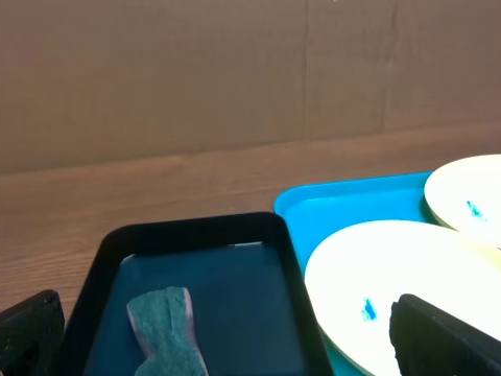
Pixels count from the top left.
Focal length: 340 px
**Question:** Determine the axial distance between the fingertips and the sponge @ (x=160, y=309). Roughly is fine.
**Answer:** 13 cm.

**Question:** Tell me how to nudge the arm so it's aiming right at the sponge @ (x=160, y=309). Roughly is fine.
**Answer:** 5 cm left, then 14 cm down.

